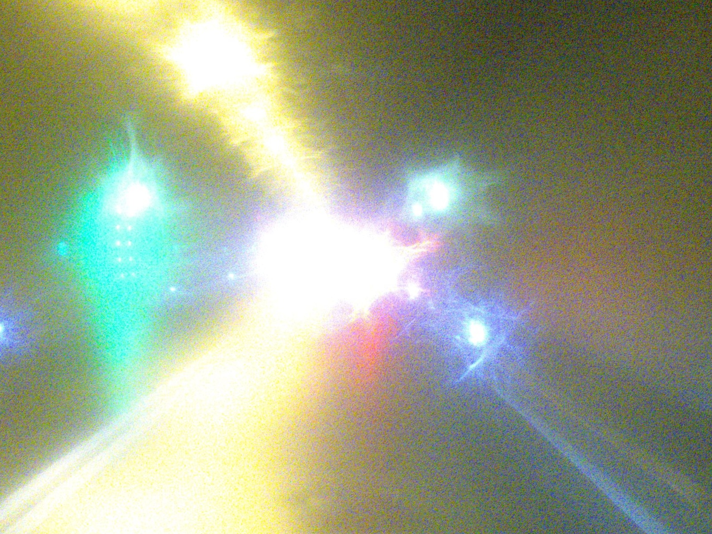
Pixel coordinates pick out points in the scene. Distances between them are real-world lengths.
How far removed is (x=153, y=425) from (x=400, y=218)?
2388 centimetres

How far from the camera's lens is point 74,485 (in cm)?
943

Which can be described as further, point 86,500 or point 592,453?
point 592,453

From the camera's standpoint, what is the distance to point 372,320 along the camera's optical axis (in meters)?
36.4

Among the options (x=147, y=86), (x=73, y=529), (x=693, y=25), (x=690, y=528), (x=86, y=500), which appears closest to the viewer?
(x=690, y=528)

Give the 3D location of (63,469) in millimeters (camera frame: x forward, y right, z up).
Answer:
(10165, -1936, -1332)

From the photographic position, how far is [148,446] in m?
11.4

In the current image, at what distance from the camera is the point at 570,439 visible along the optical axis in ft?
39.6

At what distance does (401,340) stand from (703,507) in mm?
28179

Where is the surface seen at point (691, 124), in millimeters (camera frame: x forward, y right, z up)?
(15151, 3323, 1405)

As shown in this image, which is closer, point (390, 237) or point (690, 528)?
point (690, 528)

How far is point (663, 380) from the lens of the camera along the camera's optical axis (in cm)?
1507

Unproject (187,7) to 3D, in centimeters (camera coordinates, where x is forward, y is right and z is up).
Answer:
(2241, -246, 377)

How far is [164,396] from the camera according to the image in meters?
15.4

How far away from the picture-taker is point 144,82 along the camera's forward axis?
109ft

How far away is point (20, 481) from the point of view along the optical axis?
8975mm

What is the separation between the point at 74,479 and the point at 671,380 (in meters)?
7.43

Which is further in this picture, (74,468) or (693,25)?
(693,25)

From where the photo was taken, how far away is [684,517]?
8.47 metres

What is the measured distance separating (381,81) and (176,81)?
4445mm

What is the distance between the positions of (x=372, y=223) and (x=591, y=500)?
27.2 metres

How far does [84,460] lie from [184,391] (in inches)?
203

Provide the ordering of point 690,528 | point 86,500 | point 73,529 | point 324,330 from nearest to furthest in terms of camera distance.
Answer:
point 690,528, point 73,529, point 86,500, point 324,330
